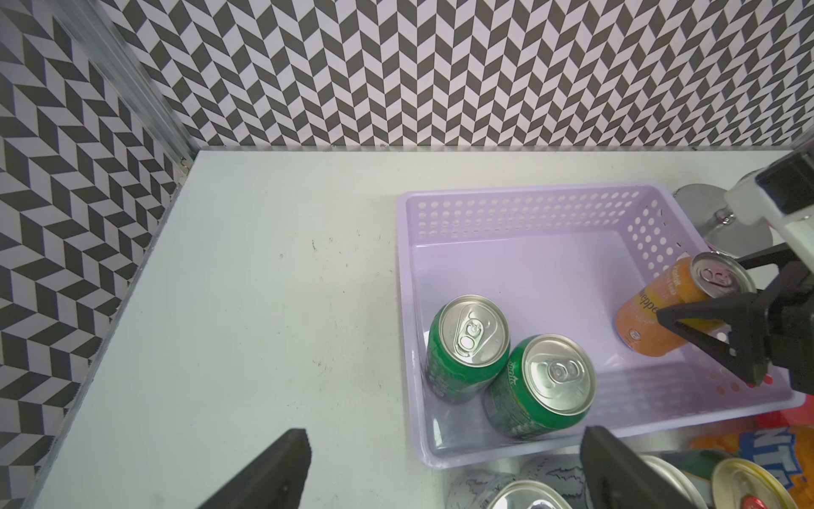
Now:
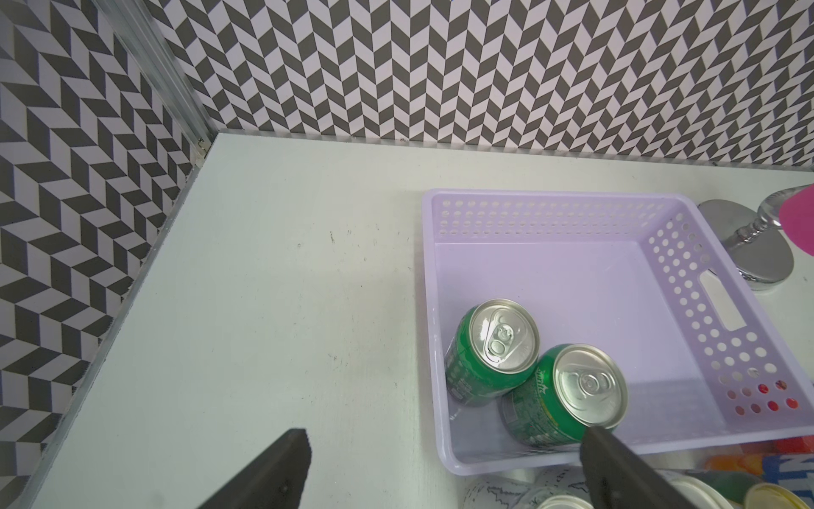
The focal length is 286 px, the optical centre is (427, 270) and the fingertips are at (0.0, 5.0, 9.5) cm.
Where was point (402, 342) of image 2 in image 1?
[386, 344]
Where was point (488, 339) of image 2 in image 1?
[458, 335]
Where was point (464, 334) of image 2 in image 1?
[436, 332]
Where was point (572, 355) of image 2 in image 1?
[542, 345]
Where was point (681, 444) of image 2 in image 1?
[659, 426]
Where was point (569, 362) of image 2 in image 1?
[538, 353]
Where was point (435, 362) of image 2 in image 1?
[412, 361]
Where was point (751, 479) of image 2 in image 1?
[721, 455]
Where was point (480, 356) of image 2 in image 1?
[450, 353]
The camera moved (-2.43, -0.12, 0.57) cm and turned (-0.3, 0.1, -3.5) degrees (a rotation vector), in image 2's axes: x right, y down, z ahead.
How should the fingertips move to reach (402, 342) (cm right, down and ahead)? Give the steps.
Same point in image 1: (386, 344)
Lens distortion: small
Without the rotation = (386, 344) rotated by (0.3, -0.1, 3.5) degrees = (381, 340)
Shift in x = 381 - 402 = -21 px
Pixels from centre = 381 - 427 = -46 px
Depth = (focal length * move right - pixels from centre * move ahead) / shift = (286 * (-2.43) - (-46) * 0.57) / (-21) = (-694.98 - (-26.22)) / (-21) = -668.76 / (-21) = 31.8 cm
Right of the camera ≈ -2.8 cm
Down from the camera ≈ 7.6 cm
Offset = (right, down, depth) - fingertips = (-2.8, 7.6, 31.8) - (0.0, 5.0, 9.5) = (-2.8, 2.6, 22.3) cm
Between the fingers? no
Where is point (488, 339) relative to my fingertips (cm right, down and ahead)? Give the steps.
Same point in image 1: (458, 335)
Lens distortion: small
Without the rotation = (458, 335) rotated by (0.3, -0.1, 3.5) degrees = (453, 335)
Shift in x = 453 - 488 = -35 px
Pixels from centre = 453 - 427 = 26 px
Depth = (focal length * move right - pixels from centre * move ahead) / shift = (286 * (-2.43) - 26 * 0.57) / (-35) = (-694.98 - 14.82) / (-35) = -709.8 / (-35) = 20.3 cm
Right of the camera ≈ 4.2 cm
Down from the camera ≈ 4.6 cm
Offset = (right, down, depth) - fingertips = (4.2, 4.6, 20.3) - (0.0, 5.0, 9.5) = (4.2, -0.4, 10.8) cm
Between the fingers? no
